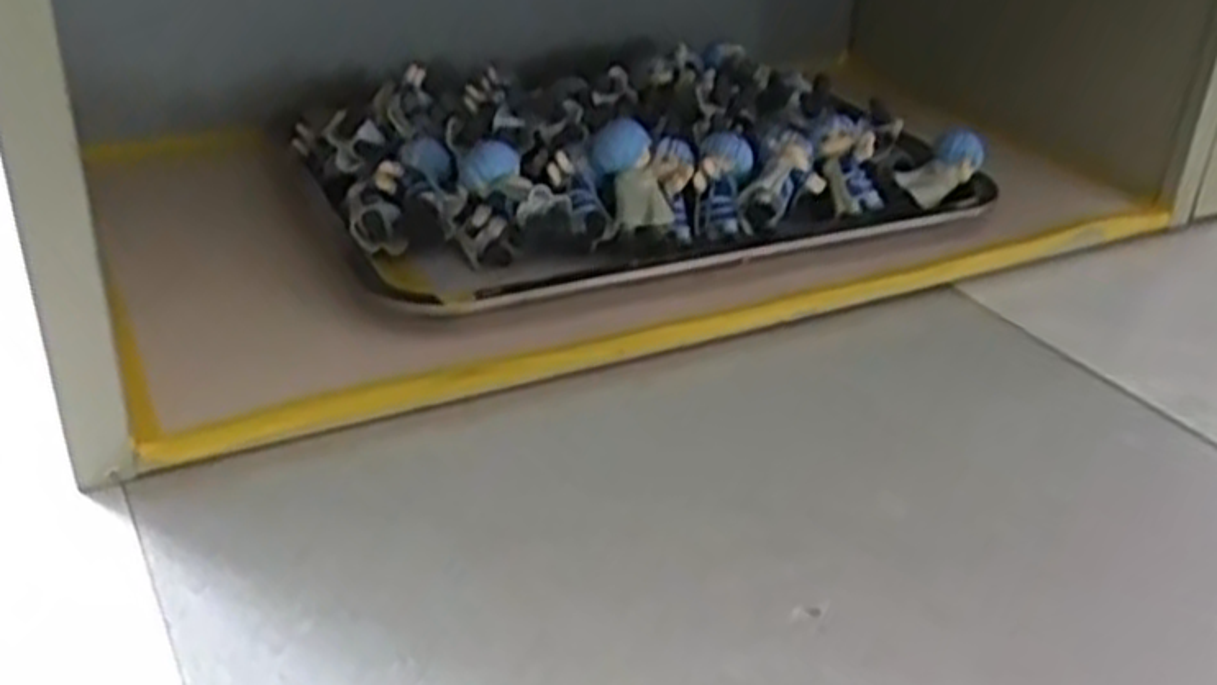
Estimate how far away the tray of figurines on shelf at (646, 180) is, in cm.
63.3
